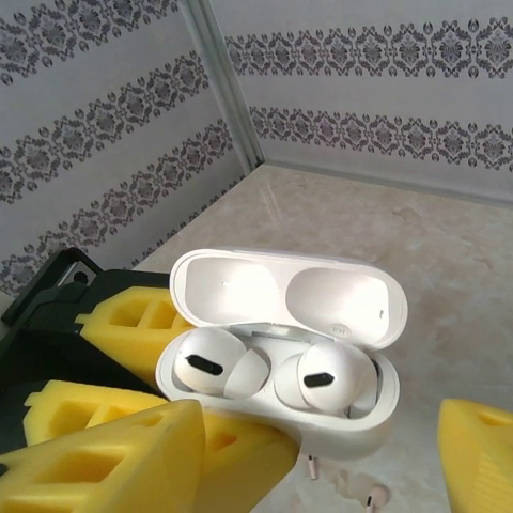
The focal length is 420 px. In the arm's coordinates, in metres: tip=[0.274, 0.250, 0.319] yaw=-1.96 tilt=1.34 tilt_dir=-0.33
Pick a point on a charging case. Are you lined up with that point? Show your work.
Charging case: at (288, 286)
Where the gripper would land if it went straight down: (321, 419)
Offset right in the picture ~ -0.004 m
Offset up in the picture ~ 0.026 m
Picture right, in the arm's axes = (cos(yaw), sin(yaw)) = (cos(-1.96), sin(-1.96)) = (-0.379, -0.925)
Picture up, in the arm's axes = (-sin(yaw), cos(yaw)) = (0.925, -0.379)
Move = offset right * picture right + offset up * picture up = -0.004 * (-0.379, -0.925) + 0.026 * (0.925, -0.379) = (0.026, -0.006) m
Target = tip + move = (0.274, 0.250) + (0.026, -0.006) = (0.300, 0.244) m
Length of the move = sqrt(0.026**2 + (-0.006)**2) = 0.027 m
Lined up (within 0.02 m)? 0.027 >= 0.02, so no
